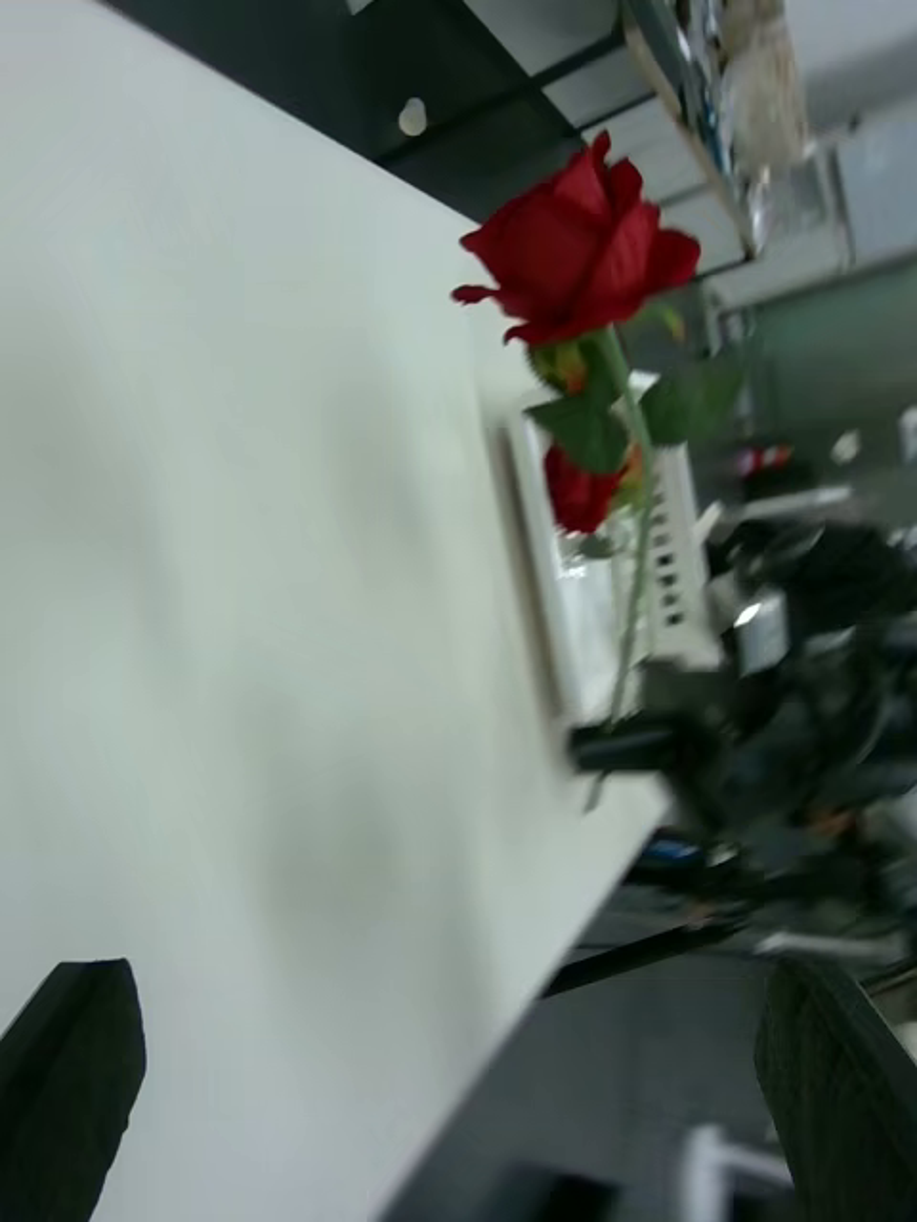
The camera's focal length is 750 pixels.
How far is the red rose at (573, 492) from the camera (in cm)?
71.5
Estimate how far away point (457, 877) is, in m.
0.586
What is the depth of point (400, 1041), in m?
0.506
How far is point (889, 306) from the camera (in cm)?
420.8
